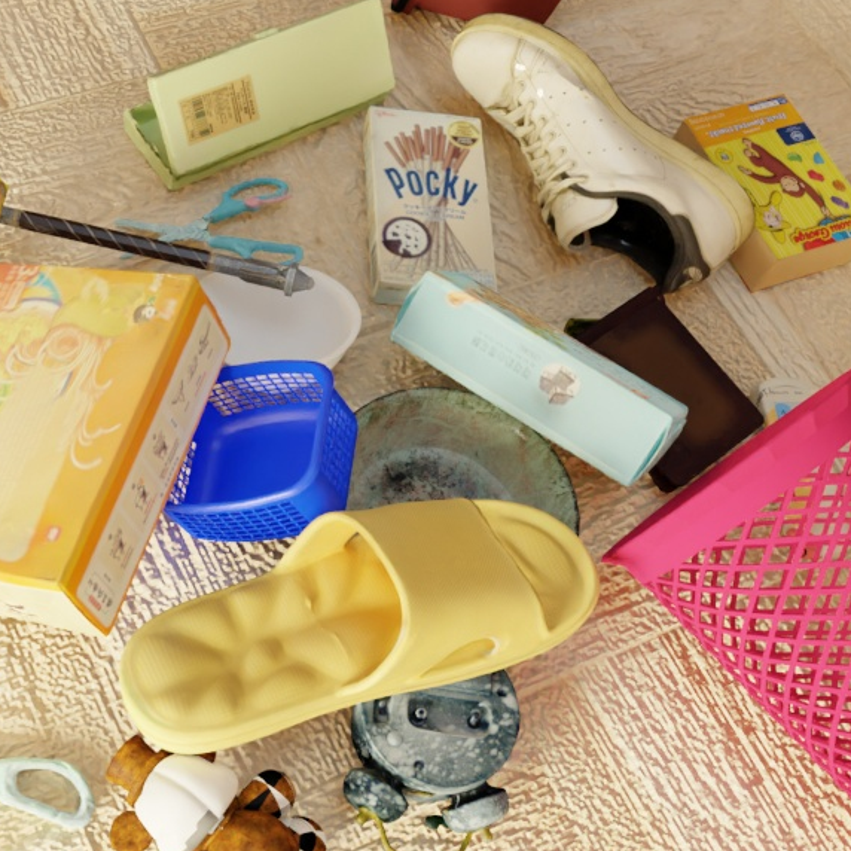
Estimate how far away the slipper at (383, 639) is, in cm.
71.0
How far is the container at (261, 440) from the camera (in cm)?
78.0
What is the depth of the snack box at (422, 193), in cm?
92.8
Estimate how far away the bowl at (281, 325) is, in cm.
84.5
